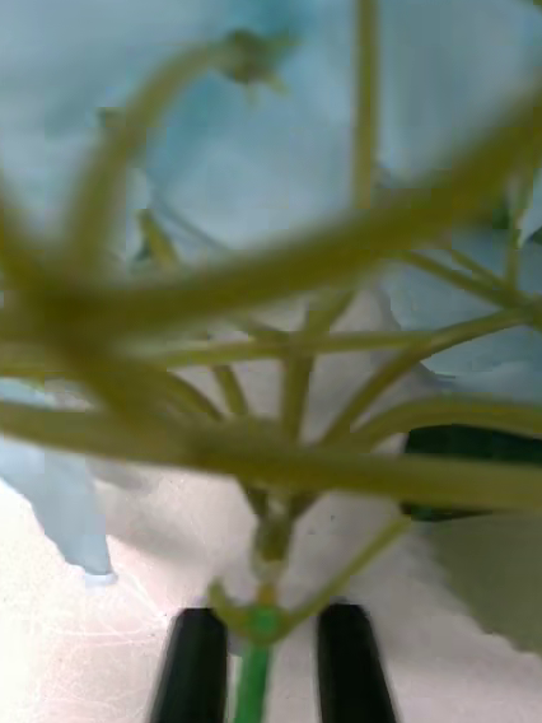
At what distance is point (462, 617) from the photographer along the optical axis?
97 mm

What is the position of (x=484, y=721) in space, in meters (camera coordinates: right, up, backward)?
(0.044, -0.074, -0.101)

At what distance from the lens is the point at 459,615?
0.097 m

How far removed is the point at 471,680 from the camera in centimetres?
10.0

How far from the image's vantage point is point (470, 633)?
98 millimetres

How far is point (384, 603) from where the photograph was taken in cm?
9.8

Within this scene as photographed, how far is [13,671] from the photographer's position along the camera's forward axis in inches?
4.62

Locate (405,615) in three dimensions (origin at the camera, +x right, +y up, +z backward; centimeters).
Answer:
(2.7, -5.1, -9.9)

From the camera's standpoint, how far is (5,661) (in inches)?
4.60

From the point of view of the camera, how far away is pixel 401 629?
0.099 meters

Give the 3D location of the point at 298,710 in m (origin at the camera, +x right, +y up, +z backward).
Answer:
(0.006, -0.074, -0.103)

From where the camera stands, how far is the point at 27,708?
119 millimetres
